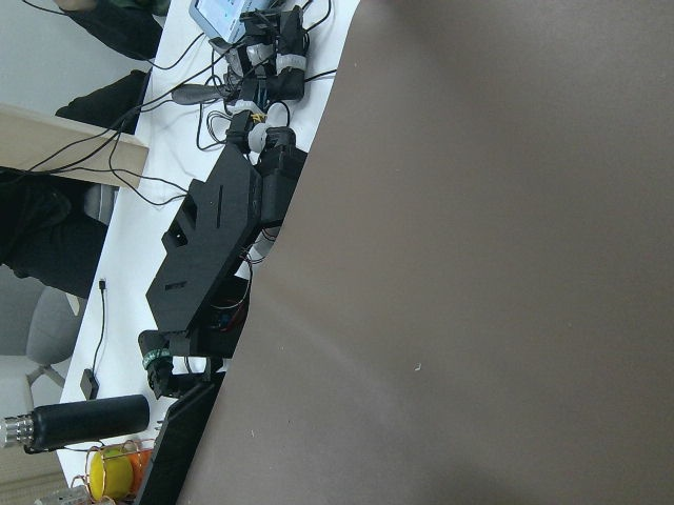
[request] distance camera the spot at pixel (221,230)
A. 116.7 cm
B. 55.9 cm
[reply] B
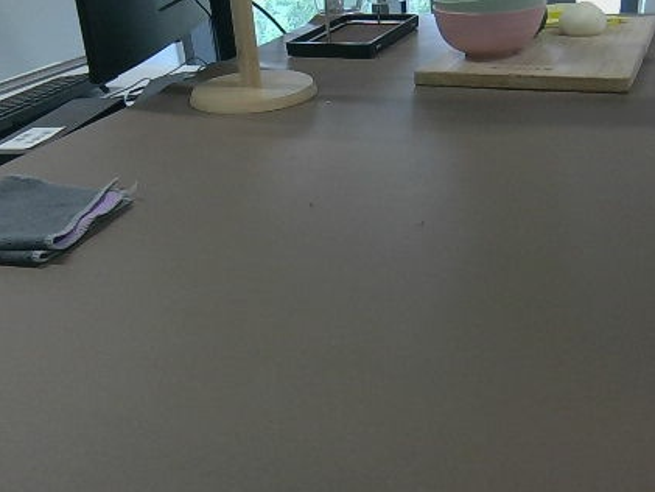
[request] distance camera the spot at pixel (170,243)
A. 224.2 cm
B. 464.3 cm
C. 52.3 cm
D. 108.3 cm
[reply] C
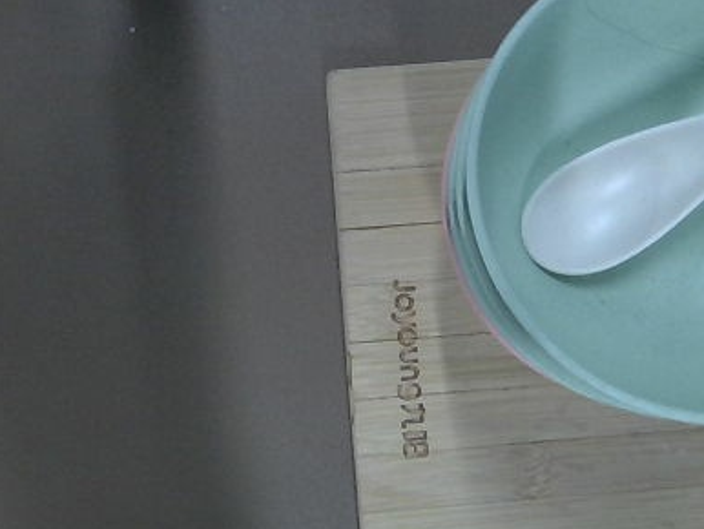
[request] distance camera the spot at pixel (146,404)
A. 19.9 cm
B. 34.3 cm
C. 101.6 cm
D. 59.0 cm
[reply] B
